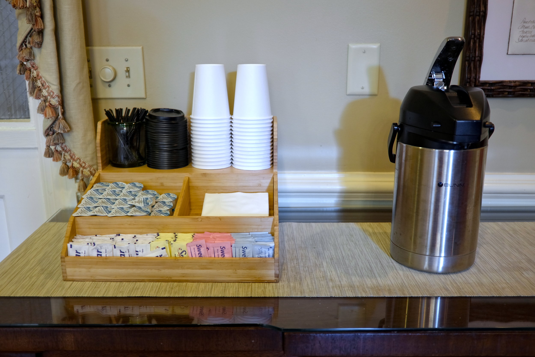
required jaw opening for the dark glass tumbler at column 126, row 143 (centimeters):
7
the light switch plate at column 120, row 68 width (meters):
0.12
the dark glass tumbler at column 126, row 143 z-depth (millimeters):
1167
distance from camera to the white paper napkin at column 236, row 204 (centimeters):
112
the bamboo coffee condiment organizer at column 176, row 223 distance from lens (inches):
40
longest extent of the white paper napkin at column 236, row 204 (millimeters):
126
